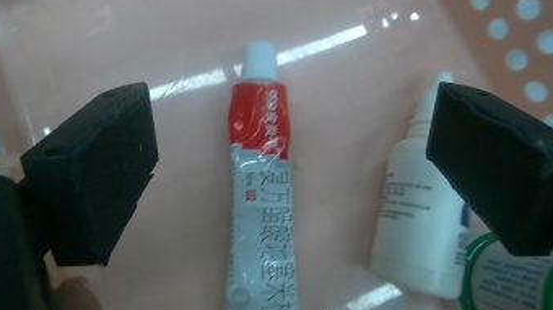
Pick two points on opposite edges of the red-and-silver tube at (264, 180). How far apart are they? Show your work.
Real span ≈ 2.2 cm
Opposite edges: (231, 180), (291, 180)
Span in the image = 291 - 231 = 60 px
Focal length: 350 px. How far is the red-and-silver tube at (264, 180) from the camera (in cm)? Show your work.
Depth = focal length · real span / span in the image = 350 · 2.2 / 60 = 12.8 cm
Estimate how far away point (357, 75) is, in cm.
16.0
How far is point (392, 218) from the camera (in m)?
0.122
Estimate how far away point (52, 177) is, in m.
0.065
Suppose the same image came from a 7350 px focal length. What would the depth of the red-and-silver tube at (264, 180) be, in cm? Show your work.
Depth = focal length · real span / span in the image = 7350 · 2.2 / 60 = 269.5 cm
